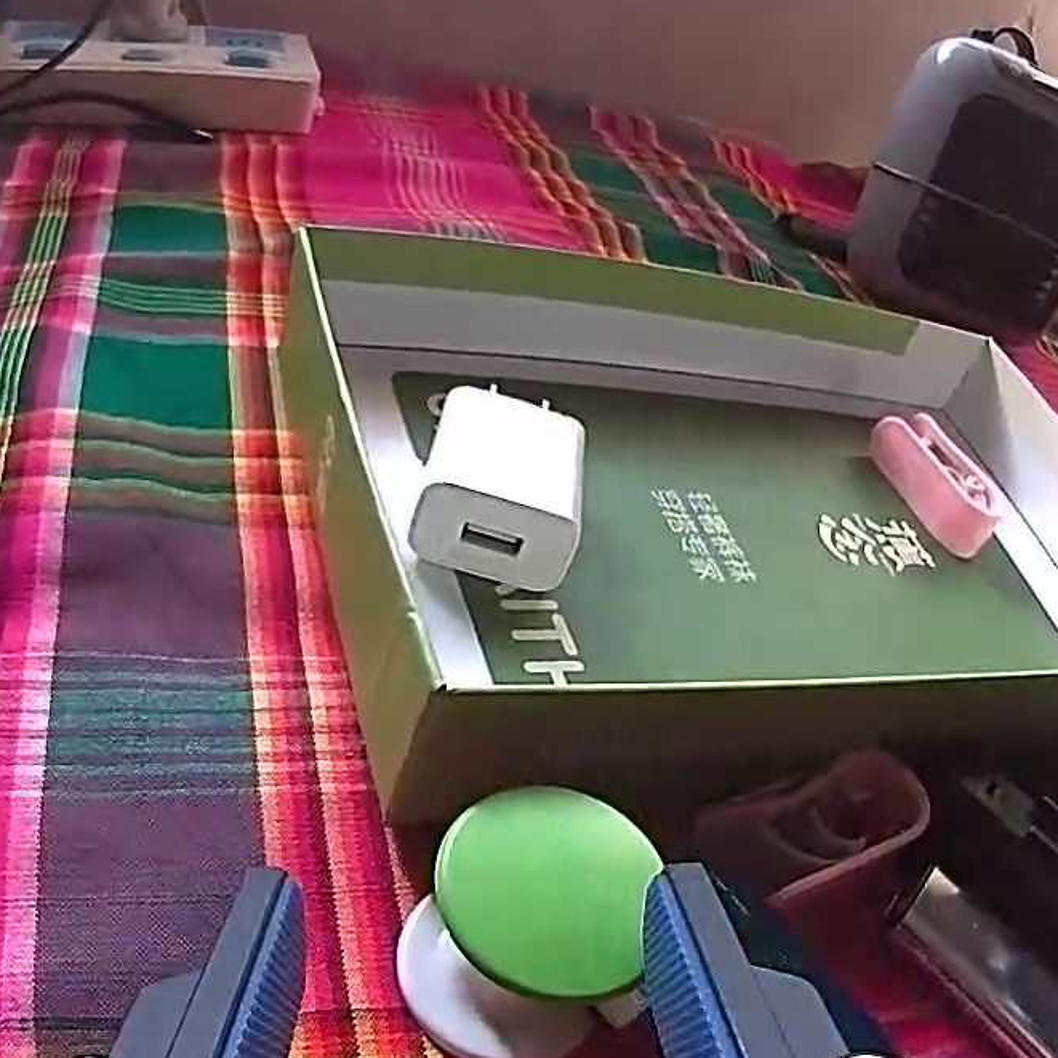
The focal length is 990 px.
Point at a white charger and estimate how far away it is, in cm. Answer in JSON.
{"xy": [500, 508], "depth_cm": 19.2}
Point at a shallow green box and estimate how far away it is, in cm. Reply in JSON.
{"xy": [420, 743], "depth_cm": 14.4}
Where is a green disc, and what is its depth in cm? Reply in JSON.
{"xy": [546, 895], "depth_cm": 12.8}
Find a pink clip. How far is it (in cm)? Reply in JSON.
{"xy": [937, 484], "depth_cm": 26.5}
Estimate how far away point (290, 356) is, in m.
0.222
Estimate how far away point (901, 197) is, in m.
0.367
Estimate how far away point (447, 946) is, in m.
0.148
